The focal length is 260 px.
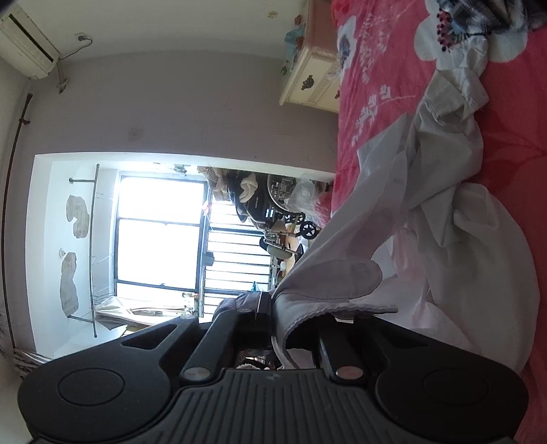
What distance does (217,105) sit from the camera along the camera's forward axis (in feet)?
4.880

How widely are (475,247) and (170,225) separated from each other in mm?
3270

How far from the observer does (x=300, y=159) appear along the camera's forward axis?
5.193ft

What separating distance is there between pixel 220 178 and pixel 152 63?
1002 millimetres

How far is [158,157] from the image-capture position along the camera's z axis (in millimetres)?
1510

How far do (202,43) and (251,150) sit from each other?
2.709ft

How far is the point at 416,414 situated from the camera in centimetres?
3.7

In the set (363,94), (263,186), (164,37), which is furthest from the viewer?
(263,186)

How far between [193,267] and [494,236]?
326.4cm

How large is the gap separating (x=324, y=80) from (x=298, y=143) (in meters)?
0.510

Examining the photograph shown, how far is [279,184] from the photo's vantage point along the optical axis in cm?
196.5

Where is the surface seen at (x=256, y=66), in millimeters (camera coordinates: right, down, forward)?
(-112, -1038, 1520)

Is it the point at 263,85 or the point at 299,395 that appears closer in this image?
the point at 299,395

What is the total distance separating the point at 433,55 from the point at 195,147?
139.1cm

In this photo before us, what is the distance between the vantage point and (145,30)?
116.3 centimetres

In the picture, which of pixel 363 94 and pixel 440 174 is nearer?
pixel 440 174

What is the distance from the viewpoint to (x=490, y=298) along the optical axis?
0.189 metres

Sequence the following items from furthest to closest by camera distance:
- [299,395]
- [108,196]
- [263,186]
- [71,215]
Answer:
[108,196], [71,215], [263,186], [299,395]

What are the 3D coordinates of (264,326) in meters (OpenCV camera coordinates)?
(-0.003, 0.039, 0.093)

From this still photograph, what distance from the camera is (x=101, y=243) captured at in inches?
106.29

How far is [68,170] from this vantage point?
2.140m

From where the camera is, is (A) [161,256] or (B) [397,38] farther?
(A) [161,256]

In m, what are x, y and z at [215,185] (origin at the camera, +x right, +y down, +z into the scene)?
(-0.423, -0.270, 1.888)
